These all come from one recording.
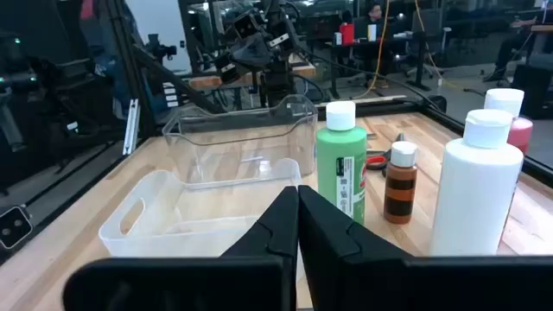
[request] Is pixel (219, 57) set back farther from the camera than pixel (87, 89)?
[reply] no
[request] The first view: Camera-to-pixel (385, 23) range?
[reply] 4.144 m
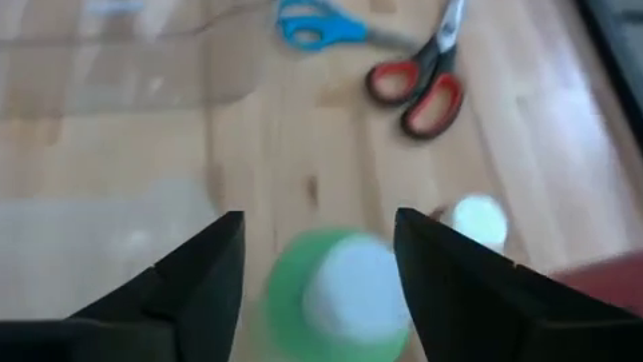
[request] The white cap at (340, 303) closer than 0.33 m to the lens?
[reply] yes
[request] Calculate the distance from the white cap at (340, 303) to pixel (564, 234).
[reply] 0.259 m
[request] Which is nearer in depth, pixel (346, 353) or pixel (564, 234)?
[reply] pixel (346, 353)
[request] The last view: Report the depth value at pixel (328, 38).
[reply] 0.352 m
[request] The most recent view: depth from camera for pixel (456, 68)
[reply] 0.373 m
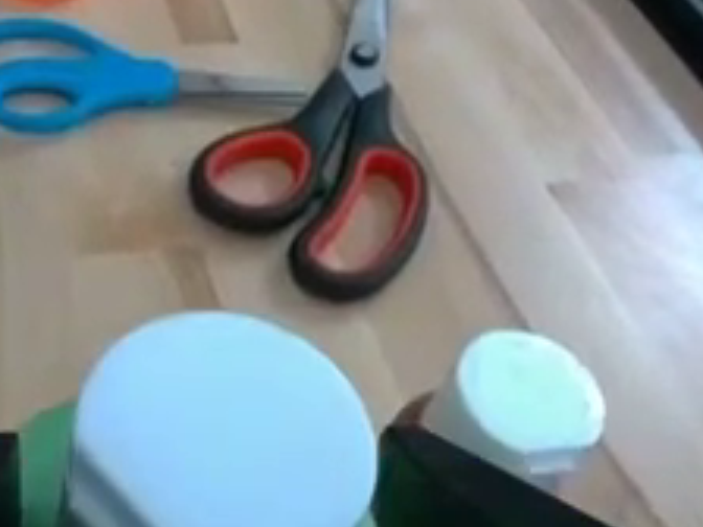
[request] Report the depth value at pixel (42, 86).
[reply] 0.343 m
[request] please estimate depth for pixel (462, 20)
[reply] 0.440 m
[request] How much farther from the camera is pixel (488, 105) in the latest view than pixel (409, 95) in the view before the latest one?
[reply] 0.066 m
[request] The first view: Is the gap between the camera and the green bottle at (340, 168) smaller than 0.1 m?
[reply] no
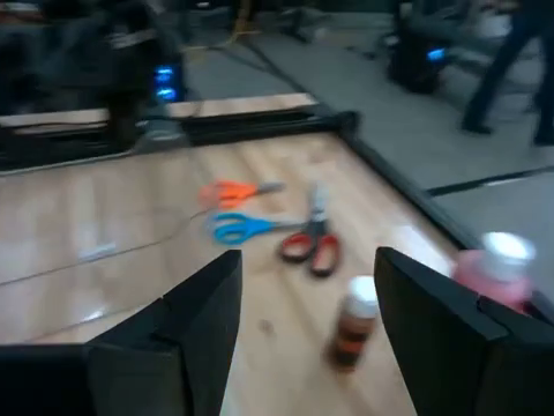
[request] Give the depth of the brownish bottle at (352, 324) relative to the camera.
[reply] 0.301 m
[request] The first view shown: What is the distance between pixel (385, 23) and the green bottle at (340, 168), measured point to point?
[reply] 4.626 m
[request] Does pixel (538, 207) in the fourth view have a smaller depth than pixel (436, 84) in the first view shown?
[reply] yes
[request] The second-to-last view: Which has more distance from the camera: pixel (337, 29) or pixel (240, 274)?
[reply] pixel (337, 29)
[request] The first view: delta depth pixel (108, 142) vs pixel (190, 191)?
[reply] 0.323 m
